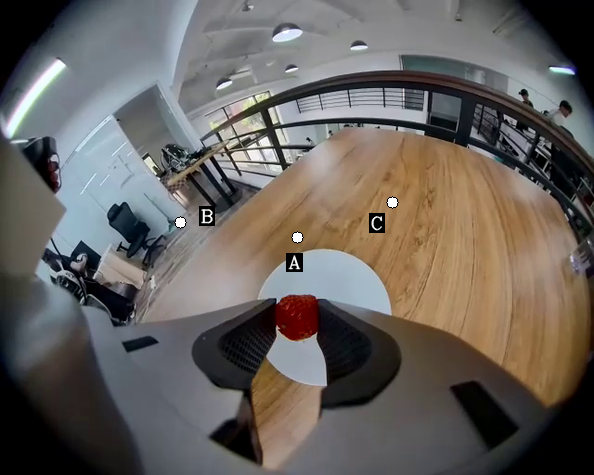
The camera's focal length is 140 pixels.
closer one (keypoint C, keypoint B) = keypoint C
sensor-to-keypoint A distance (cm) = 24.5
